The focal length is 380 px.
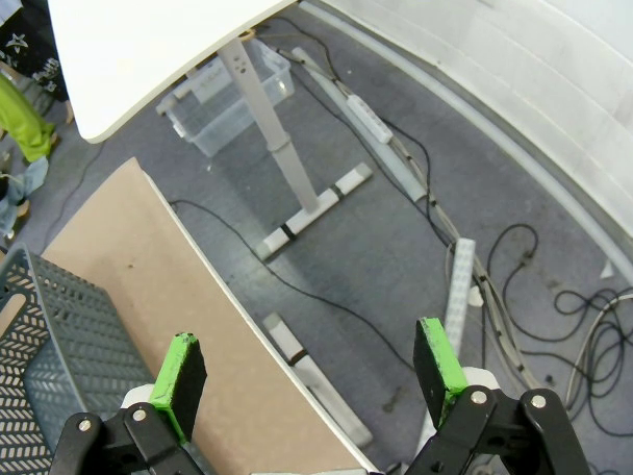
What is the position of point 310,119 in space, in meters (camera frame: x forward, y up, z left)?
(1.530, 0.491, 0.024)

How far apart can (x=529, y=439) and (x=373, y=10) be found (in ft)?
5.71

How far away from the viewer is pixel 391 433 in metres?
1.07

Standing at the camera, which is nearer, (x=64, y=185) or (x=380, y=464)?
(x=380, y=464)

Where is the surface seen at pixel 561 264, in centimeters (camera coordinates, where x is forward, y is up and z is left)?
(110.4, -8.3, -83.4)

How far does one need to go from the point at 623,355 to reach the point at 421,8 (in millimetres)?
1422

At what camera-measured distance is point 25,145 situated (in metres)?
1.74

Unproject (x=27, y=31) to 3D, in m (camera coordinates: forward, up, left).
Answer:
(1.262, 1.031, 1.416)

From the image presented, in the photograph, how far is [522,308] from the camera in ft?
3.60

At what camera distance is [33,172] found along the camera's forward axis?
1831 mm

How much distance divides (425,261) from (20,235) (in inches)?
86.44

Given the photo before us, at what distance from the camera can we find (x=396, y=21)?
4.539ft

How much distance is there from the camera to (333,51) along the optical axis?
5.410ft

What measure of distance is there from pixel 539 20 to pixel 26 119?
96.14 inches

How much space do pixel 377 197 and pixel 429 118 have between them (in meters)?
0.41

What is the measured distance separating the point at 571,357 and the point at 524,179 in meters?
0.65

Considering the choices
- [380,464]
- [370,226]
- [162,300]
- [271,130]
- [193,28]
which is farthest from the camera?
[370,226]

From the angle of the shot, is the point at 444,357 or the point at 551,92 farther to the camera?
the point at 551,92

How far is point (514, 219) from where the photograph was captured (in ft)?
3.94

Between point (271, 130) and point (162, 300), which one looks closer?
point (162, 300)

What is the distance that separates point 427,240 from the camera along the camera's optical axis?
125.4 centimetres

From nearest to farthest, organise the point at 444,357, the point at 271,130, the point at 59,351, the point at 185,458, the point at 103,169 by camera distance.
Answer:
the point at 185,458 < the point at 444,357 < the point at 59,351 < the point at 271,130 < the point at 103,169

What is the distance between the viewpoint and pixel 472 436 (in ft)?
0.24
